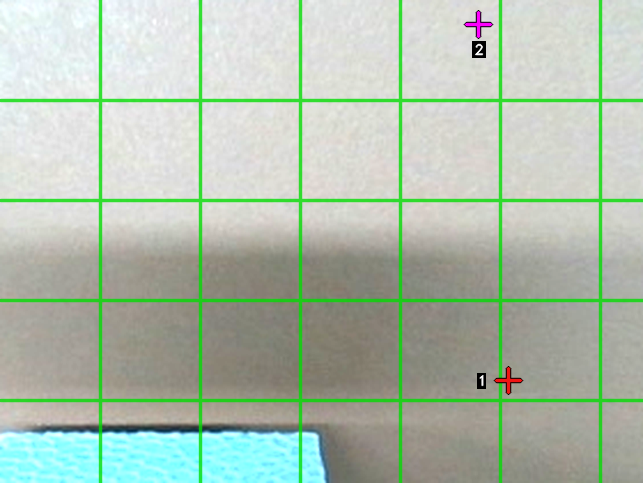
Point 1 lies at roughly 7.1 inches from the camera.
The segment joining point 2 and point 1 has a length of 2.7 inches.
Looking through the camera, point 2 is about 6.6 inches away.
